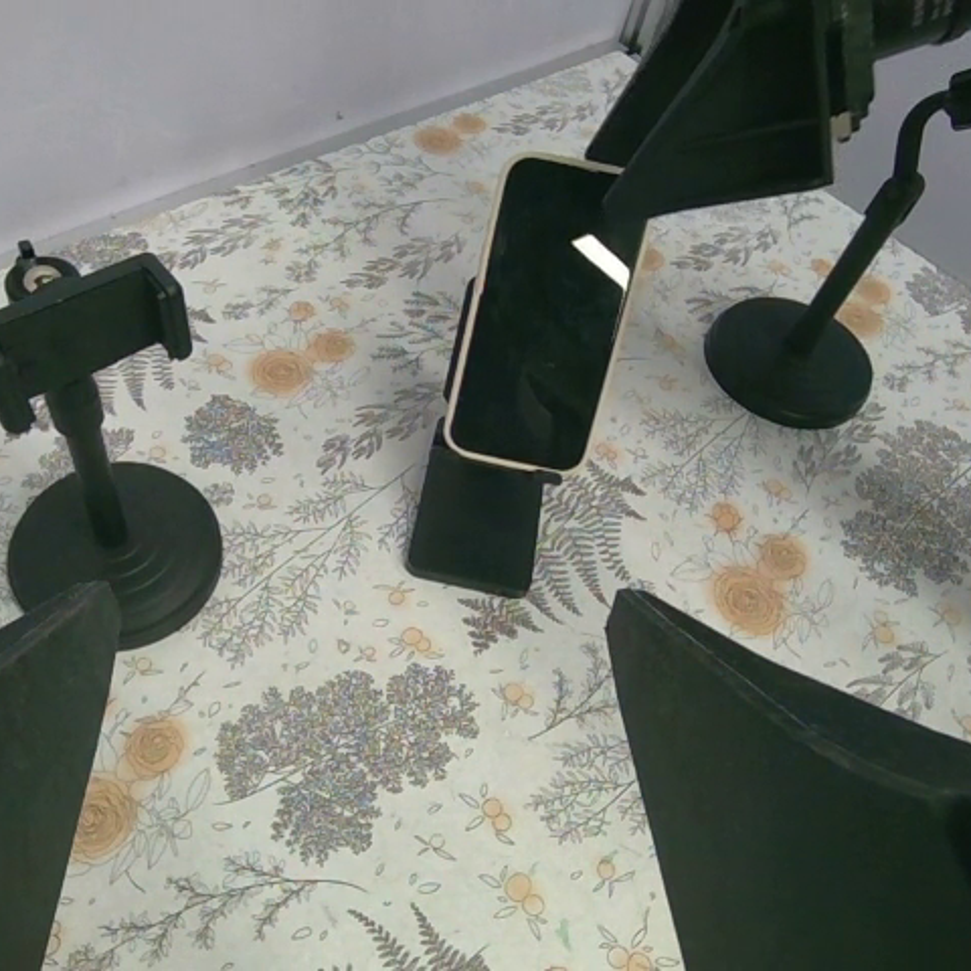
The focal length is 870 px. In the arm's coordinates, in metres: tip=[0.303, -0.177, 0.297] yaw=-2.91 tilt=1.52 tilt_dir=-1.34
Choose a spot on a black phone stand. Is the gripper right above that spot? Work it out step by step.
Black phone stand: at (478, 506)
Where the gripper would land: (318, 931)
Gap right in the picture ~ 0.083 m
Gap up in the picture ~ 0.224 m
Picture right, in the arm's axes = (cos(yaw), sin(yaw)) = (cos(-2.91), sin(-2.91)) = (-0.973, -0.230)
Picture up, in the arm's axes = (-sin(yaw), cos(yaw)) = (0.230, -0.973)
Move = gap right * picture right + gap up * picture up = 0.083 * (-0.973, -0.230) + 0.224 * (0.230, -0.973) = (-0.029, -0.237) m
New position = tip + move = (0.303, -0.177) + (-0.029, -0.237) = (0.274, -0.414) m
Distance to move = sqrt((-0.029)**2 + (-0.237)**2) = 0.239 m
Lined up (within 0.02 m)? 0.239 >= 0.02, so no
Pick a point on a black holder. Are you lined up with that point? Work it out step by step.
Black holder: at (120, 526)
Where the gripper would land: (318, 931)
Gap right in the picture ~ -0.110 m
Gap up in the picture ~ 0.179 m
Picture right, in the arm's axes = (cos(yaw), sin(yaw)) = (cos(-2.91), sin(-2.91)) = (-0.973, -0.230)
Picture up, in the arm's axes = (-sin(yaw), cos(yaw)) = (0.230, -0.973)
Move = gap right * picture right + gap up * picture up = -0.110 * (-0.973, -0.230) + 0.179 * (0.230, -0.973) = (0.148, -0.149) m
New position = tip + move = (0.303, -0.177) + (0.148, -0.149) = (0.451, -0.326) m
Distance to move = sqrt(0.148**2 + (-0.149)**2) = 0.210 m
Lined up (within 0.02 m)? 0.210 >= 0.02, so no
